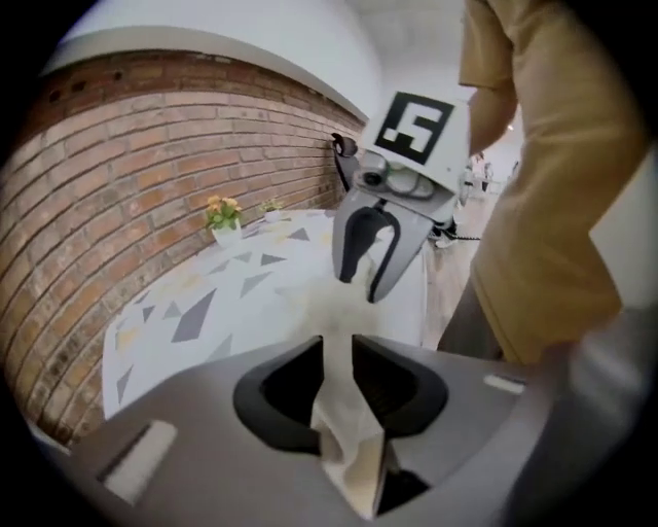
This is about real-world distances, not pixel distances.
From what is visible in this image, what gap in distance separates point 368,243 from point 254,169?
60.1 centimetres

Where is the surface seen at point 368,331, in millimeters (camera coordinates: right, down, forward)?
(42, 77, 160)

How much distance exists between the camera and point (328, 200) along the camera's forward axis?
3.555 ft

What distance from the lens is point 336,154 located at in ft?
2.698

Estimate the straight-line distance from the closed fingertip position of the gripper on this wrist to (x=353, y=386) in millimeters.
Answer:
59

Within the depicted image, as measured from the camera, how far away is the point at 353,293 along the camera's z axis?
211mm

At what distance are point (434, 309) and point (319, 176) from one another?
1.222 m

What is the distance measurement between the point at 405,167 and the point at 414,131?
0.101ft

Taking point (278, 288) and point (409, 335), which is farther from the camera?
point (278, 288)

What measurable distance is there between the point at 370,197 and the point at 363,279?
12.7cm

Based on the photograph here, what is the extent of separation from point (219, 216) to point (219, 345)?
331mm

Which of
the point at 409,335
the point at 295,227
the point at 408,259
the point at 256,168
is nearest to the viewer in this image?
the point at 408,259

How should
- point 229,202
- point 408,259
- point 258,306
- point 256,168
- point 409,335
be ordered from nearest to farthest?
1. point 408,259
2. point 409,335
3. point 258,306
4. point 229,202
5. point 256,168

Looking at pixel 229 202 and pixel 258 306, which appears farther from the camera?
pixel 229 202

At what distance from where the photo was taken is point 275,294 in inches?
8.91

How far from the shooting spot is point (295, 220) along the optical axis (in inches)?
20.84

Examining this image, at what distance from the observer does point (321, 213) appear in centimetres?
56.0

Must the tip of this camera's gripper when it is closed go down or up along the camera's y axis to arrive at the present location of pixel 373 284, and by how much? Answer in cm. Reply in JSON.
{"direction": "up", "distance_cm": 3.1}

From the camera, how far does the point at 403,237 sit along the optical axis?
129 mm

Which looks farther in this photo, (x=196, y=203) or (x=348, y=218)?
(x=196, y=203)

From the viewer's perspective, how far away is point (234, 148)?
1.421 ft

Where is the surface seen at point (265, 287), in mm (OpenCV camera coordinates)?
(-107, 42, 243)

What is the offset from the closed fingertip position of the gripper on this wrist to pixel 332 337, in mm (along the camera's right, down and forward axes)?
(-6, 29, 50)

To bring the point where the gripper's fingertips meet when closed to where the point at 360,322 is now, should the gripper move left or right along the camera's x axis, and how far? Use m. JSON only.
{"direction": "right", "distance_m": 0.027}

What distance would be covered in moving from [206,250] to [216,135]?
0.395 meters

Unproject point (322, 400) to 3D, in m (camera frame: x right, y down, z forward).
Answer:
(-0.007, 0.120, 0.107)

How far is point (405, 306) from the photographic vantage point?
0.182m
